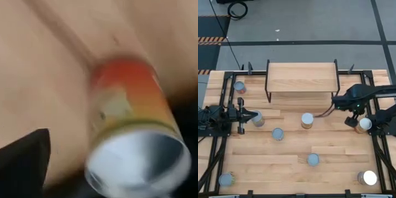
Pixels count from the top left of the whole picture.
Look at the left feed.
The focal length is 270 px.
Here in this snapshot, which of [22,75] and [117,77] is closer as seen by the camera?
[117,77]

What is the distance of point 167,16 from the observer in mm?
207

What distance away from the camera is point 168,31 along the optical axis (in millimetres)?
214

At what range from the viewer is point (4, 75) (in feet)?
0.769

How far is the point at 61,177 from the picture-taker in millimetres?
313

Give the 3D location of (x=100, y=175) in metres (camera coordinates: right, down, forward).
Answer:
(0.001, 0.046, 0.167)

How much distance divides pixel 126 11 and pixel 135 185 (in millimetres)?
126

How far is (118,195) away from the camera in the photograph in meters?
0.177

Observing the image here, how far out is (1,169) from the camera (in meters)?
0.075

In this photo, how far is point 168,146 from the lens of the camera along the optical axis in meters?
0.161

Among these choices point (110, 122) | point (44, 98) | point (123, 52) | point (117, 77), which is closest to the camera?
point (110, 122)

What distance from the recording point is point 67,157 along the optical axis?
0.969ft

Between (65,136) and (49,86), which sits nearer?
(49,86)

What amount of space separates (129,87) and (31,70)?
91 millimetres

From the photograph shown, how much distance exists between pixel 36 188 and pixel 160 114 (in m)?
0.093

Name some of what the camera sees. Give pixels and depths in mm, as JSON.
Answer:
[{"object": "orange-labelled can", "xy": [136, 136], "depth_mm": 152}]

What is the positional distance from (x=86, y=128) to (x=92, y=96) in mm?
75

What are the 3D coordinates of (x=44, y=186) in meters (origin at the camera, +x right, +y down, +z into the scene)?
(-0.062, 0.101, 0.321)
